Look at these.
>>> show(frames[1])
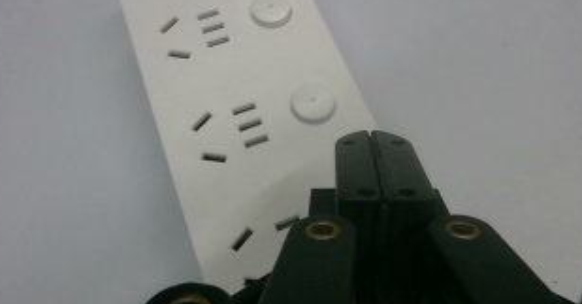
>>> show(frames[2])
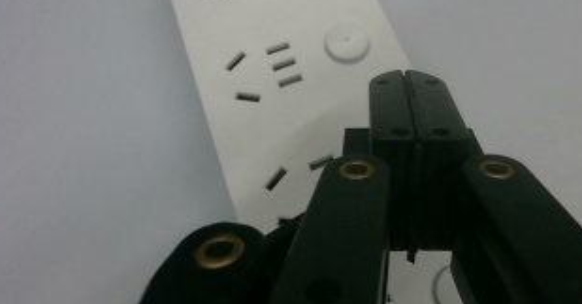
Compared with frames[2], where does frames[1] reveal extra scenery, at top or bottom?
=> top
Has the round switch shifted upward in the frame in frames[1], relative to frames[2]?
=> no
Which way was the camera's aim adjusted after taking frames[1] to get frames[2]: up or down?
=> down
